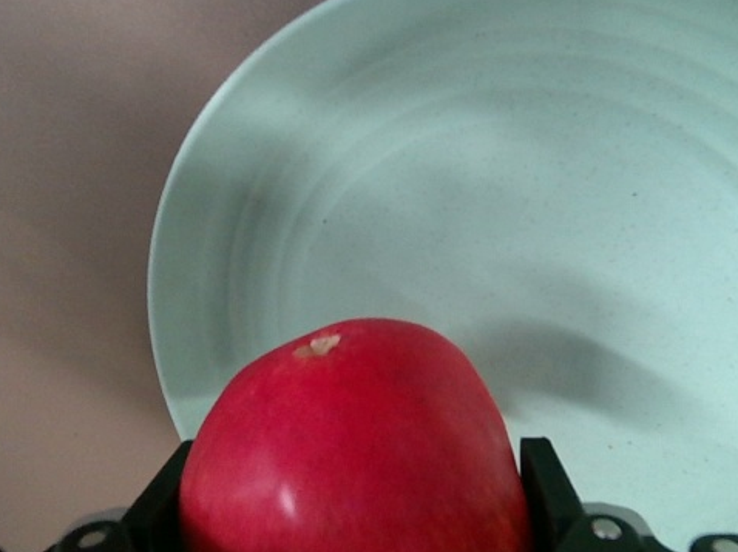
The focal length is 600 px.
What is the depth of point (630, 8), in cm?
13.6
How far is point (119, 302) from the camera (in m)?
0.227
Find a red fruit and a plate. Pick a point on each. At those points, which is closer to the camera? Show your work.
Red fruit: pixel (352, 480), depth ~ 10.3 cm
Plate: pixel (607, 167), depth ~ 15.4 cm
Depths: 10.3 < 15.4
Closer: red fruit
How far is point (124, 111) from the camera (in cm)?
19.9
